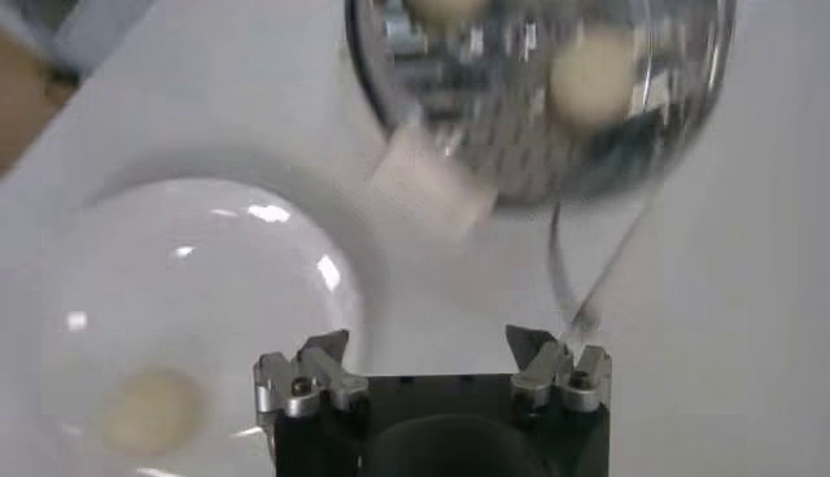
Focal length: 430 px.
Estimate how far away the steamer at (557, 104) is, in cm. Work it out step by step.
Real span: about 26.7 cm
Opposite edges: (370, 104), (715, 104)
Span in pixels = 715 - 370 = 345 px
Depth = focal length * real span / span in pixels = 430 * 26.7 / 345 = 33.3 cm
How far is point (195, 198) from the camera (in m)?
0.411
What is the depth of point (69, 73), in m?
0.882
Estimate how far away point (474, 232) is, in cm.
51.9
